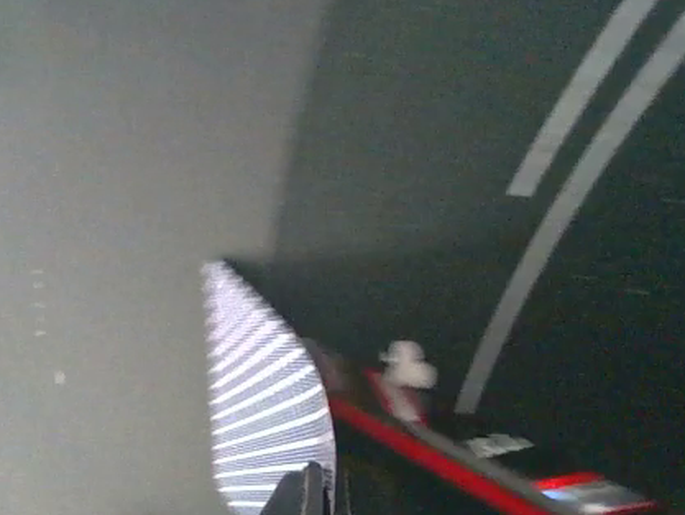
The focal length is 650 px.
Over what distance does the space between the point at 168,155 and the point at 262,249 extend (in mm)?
41

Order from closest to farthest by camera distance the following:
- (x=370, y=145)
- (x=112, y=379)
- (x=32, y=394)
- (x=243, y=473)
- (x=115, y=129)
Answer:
(x=370, y=145) < (x=243, y=473) < (x=115, y=129) < (x=112, y=379) < (x=32, y=394)

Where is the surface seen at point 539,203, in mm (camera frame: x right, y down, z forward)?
(26, -7, 88)

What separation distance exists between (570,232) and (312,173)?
0.162 feet

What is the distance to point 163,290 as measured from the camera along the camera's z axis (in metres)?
0.169

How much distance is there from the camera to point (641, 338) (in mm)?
82

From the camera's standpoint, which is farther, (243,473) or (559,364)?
(243,473)

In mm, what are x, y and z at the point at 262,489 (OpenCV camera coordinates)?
(-18, 52, 141)

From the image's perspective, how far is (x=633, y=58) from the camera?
77mm

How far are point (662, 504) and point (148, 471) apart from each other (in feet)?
0.513

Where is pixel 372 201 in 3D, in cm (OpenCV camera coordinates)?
(0.5, -0.9, 11.0)

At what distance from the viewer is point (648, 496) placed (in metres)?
0.084

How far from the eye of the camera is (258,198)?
0.132 meters

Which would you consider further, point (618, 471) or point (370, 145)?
point (370, 145)

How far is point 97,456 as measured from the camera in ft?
0.741

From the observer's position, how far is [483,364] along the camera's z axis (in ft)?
0.324

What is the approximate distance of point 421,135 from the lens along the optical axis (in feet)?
0.328

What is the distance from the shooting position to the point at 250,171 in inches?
5.23

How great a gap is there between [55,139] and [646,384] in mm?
186

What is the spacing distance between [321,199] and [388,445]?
4.5cm

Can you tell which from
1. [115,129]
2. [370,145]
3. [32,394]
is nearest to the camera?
[370,145]

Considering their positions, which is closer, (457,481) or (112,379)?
(457,481)
